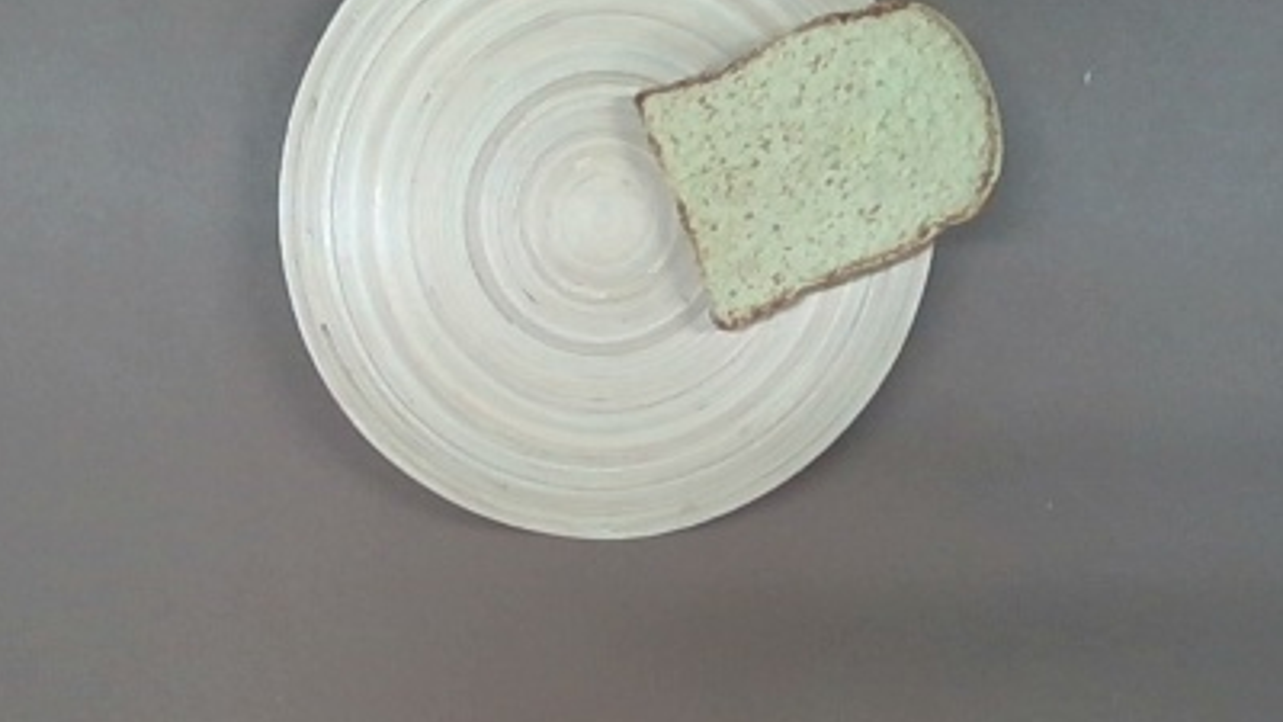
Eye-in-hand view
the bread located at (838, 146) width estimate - 0.141 m
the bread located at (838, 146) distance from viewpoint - 0.550 m
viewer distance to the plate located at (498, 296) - 0.607 m
